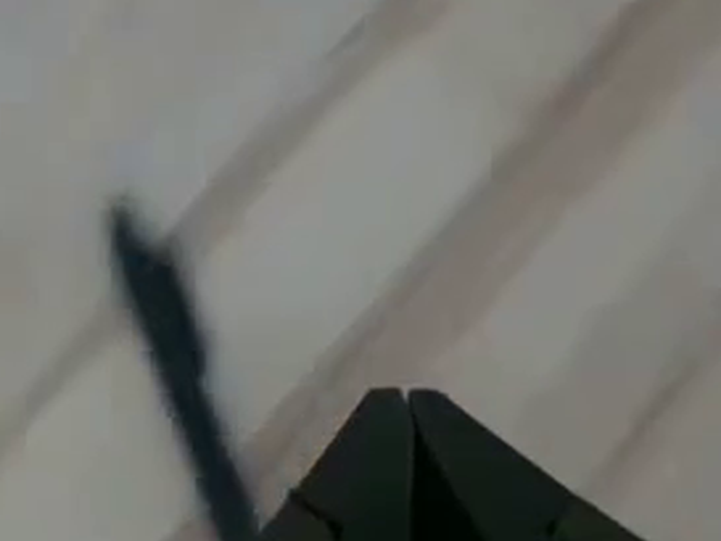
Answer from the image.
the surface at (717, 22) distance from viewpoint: 22 cm.
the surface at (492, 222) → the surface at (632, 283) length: 4 cm.
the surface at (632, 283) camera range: 21 cm.
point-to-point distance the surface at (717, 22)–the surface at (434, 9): 7 cm.
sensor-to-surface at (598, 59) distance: 22 cm.
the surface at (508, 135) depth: 21 cm.
